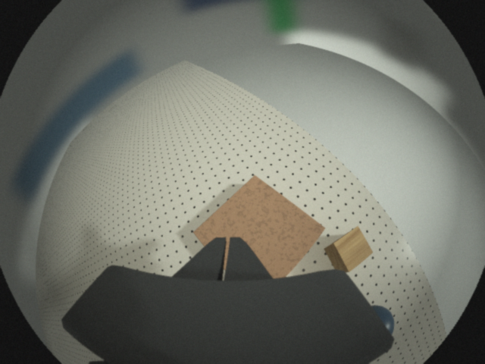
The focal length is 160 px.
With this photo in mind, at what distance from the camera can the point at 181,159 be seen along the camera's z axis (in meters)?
0.28

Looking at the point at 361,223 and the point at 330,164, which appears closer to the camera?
the point at 361,223

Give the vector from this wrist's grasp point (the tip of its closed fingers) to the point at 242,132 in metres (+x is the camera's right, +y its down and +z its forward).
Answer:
(0.011, -0.131, 0.176)

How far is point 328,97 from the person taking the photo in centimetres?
161.7

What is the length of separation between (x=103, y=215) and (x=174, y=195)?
19.7 centimetres

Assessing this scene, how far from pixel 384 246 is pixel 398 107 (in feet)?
9.10

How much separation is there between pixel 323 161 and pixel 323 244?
124mm

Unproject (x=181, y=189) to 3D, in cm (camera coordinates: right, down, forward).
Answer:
(-9.7, 1.3, 23.8)

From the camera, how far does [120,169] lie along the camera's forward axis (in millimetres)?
307

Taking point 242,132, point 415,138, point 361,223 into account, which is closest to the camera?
point 361,223

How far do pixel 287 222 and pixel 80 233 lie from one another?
45.5 centimetres

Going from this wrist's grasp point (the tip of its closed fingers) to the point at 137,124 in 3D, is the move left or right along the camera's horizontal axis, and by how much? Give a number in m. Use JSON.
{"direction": "left", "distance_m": 0.337}

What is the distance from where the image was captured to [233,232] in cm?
16.5

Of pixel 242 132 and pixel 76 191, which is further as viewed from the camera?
pixel 76 191

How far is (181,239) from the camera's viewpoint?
19.3 centimetres

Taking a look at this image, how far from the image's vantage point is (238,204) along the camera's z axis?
0.18 metres

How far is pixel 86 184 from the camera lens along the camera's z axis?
0.32 metres

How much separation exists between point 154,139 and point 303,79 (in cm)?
244.6

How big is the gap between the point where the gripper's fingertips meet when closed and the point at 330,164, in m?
0.19

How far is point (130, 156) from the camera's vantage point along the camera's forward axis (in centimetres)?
32.4

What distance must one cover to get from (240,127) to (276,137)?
0.247 feet

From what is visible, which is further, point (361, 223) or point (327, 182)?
point (327, 182)

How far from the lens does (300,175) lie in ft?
0.70

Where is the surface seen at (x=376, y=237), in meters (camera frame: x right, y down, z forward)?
(0.170, 0.071, 0.144)

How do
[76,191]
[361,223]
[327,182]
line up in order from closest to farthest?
[361,223]
[327,182]
[76,191]

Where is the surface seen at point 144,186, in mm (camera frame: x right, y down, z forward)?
(-181, 9, 258)
